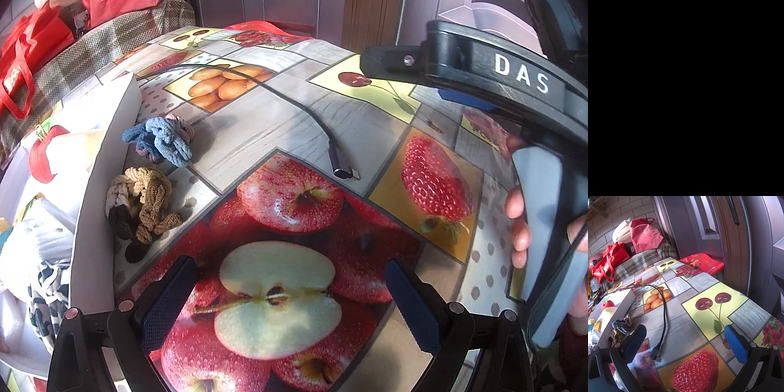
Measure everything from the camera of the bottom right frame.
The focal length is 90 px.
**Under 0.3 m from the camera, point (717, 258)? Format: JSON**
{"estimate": false}

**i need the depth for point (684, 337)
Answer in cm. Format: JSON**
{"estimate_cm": 15.3}

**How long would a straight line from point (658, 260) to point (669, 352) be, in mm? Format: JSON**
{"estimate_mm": 679}

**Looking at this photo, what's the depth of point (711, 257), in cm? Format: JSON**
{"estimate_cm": 63.4}

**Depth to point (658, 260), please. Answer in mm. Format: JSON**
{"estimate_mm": 675}

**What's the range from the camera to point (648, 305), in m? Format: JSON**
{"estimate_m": 0.263}

